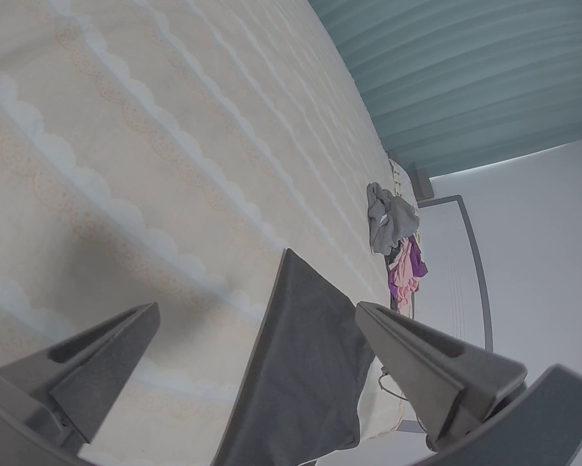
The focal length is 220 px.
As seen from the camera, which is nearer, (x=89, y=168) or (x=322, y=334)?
(x=89, y=168)

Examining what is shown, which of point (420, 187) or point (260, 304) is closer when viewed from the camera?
point (260, 304)

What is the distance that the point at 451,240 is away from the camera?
1.280 m

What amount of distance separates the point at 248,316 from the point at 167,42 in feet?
0.866

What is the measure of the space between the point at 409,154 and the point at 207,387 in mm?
1951

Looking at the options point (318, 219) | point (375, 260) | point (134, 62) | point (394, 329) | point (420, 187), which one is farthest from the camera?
point (420, 187)

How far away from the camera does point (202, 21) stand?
0.163m

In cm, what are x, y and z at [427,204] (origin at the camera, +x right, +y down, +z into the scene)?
(104.6, -19.0, 153.3)

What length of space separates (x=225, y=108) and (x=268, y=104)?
87 millimetres

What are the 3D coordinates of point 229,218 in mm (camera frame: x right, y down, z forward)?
(-53, -12, 181)

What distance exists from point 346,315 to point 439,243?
4.343 feet

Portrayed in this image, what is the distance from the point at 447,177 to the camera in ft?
5.250

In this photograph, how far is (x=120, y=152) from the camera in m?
0.106

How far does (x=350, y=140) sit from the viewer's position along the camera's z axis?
0.573 meters

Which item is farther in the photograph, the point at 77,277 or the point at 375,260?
the point at 375,260

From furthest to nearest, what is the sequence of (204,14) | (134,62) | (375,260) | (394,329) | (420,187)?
1. (420,187)
2. (375,260)
3. (204,14)
4. (134,62)
5. (394,329)

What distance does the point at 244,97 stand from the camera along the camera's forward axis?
0.700 feet

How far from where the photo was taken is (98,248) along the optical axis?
94 millimetres

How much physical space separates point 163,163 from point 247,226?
0.305ft

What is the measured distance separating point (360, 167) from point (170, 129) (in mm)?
564

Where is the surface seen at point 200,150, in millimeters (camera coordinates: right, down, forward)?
(-74, -68, 161)

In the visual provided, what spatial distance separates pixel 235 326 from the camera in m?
0.174

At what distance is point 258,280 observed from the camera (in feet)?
0.667
